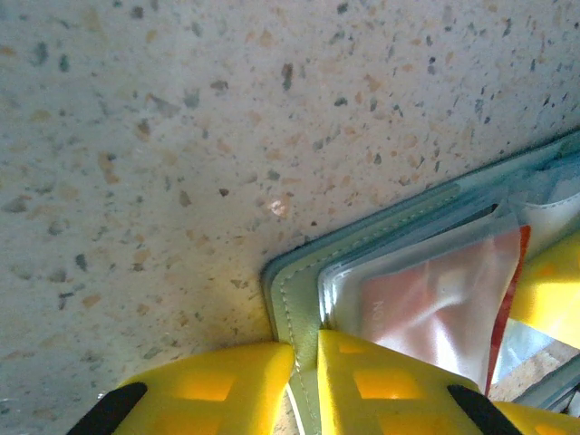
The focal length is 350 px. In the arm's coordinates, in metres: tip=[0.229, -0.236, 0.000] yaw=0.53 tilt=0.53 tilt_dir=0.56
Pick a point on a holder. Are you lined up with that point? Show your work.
Holder: at (292, 300)
Where the gripper would land: (294, 346)
Error right in the image ≈ -0.003 m
Error up in the image ≈ 0.020 m
Image right, in the arm's axes = (cos(yaw), sin(yaw)) = (cos(0.53), sin(0.53)) = (0.863, 0.506)
Image up, in the arm's axes = (-sin(yaw), cos(yaw)) = (-0.506, 0.863)
Move = error right × image right + error up × image up = -0.003 × (0.863, 0.506) + 0.020 × (-0.506, 0.863) = (-0.013, 0.016) m
New position = tip + move = (0.229, -0.236) + (-0.013, 0.016) = (0.216, -0.220) m
Length of the move = √((-0.013)² + 0.016²) = 0.021 m
Lined up (within 0.02 m)? 0.021 ≥ 0.02, so no
